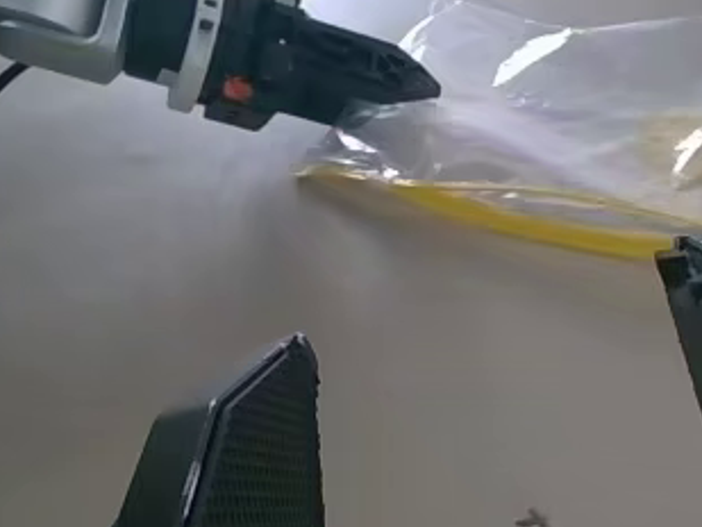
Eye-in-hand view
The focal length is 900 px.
Not the pixel distance, the real one: how far is pixel (280, 42) from pixel (575, 207)? A rough figure will do. Reply in plain English.
A string stretched from pixel (280, 42) to pixel (575, 207) would measure 144 mm.
Could you estimate how far pixel (189, 203) is from the camera? A rough figure will do. Reply in plain English.
The camera is separated from pixel (189, 203) by 388 mm.
Pixel (416, 139) and pixel (464, 369): distance? A rough figure will do. Reply in plain English.
Pixel (464, 369) lies at a distance from pixel (416, 139) of about 131 mm.
Depth-wise, pixel (464, 369) or pixel (207, 85): which comes first? Reply in plain English.
In this photo, of pixel (464, 369) and pixel (207, 85), the one closer to the camera is pixel (464, 369).
Camera distance of pixel (575, 207)? A rough figure will do. Reply in plain English.
From where the picture was taken, pixel (575, 207) is about 366 mm away.
What's the range from the camera to pixel (280, 42)? A rough figure will do. Reply in plain English.
Pixel (280, 42) lies at roughly 388 mm from the camera.
